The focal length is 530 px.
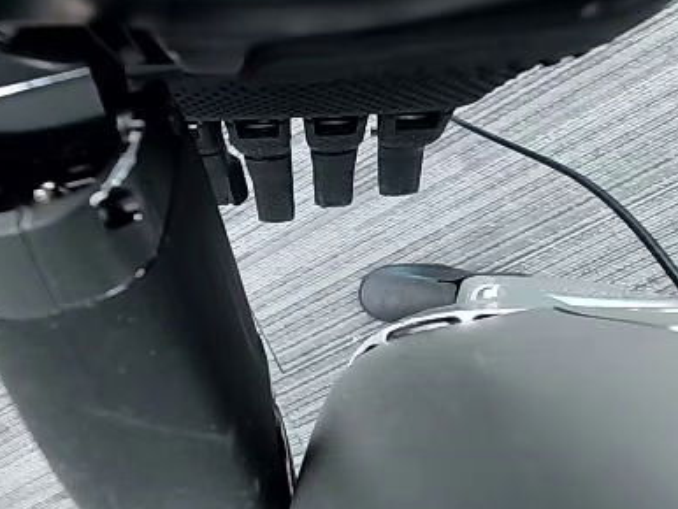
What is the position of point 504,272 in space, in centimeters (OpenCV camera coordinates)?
(17.4, 2.0, 59.6)

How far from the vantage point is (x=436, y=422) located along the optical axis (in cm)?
9.1

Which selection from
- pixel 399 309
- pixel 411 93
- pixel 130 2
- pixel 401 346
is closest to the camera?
pixel 130 2

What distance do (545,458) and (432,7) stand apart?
0.06 meters

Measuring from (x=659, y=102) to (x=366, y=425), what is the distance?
63.0 centimetres

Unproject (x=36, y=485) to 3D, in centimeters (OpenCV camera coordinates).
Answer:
(-40.3, 30.8, 66.4)

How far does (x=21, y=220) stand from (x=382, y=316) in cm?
54.6

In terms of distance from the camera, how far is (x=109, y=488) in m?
0.07

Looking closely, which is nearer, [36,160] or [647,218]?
[36,160]

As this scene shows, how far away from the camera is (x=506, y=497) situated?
0.07 m

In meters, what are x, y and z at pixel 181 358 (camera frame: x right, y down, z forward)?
(-0.019, 0.013, 0.062)

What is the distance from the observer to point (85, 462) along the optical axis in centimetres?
6.5

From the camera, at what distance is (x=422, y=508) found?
74mm

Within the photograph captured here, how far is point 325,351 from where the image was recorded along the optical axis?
0.62m

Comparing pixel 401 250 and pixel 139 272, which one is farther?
pixel 401 250

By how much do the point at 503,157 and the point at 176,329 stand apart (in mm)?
597

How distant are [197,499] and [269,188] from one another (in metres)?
0.10

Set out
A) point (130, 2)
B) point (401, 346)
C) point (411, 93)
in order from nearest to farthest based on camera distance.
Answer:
point (130, 2) < point (411, 93) < point (401, 346)

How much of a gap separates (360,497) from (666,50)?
2.191ft

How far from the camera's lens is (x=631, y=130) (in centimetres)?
60.3

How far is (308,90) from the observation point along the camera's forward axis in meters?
0.08

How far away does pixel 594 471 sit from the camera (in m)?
0.08
